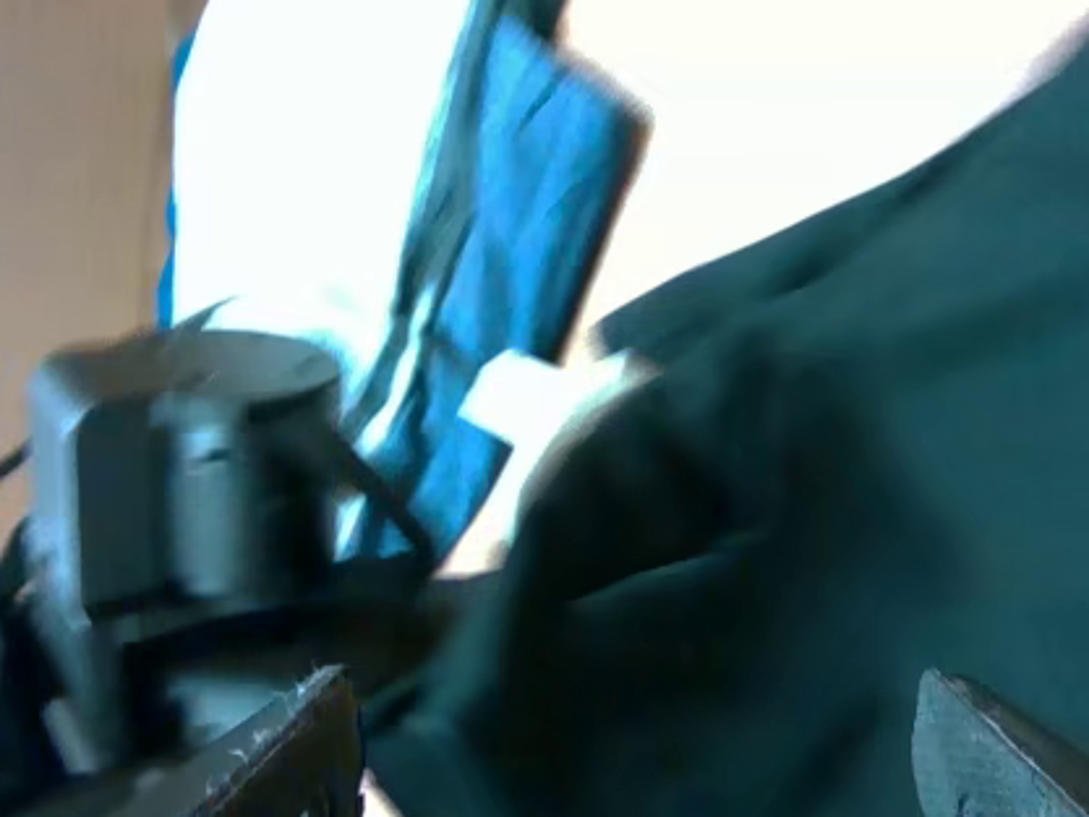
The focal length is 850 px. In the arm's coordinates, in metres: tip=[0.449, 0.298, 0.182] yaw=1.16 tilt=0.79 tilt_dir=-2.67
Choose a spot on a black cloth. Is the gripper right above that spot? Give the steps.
Black cloth: pixel (1035, 450)
Going straight down, the gripper lands at: (1067, 545)
Offset right in the image ≈ -0.009 m
Offset up in the image ≈ 0.028 m
Image right, in the arm's axes = (cos(yaw), sin(yaw)) = (cos(1.16), sin(1.16)) = (0.399, 0.917)
Image up, in the arm's axes = (-sin(yaw), cos(yaw)) = (-0.917, 0.399)
Move = offset right * image right + offset up * image up = -0.009 * (0.399, 0.917) + 0.028 * (-0.917, 0.399) = (-0.029, 0.003) m
Goal = tip + move = (0.449, 0.298) + (-0.029, 0.003) = (0.420, 0.301) m
Distance to move = sqrt((-0.029)^2 + 0.003^2) = 0.029 m
Lined up (within 0.02 m)? 0.029 >= 0.02, so no
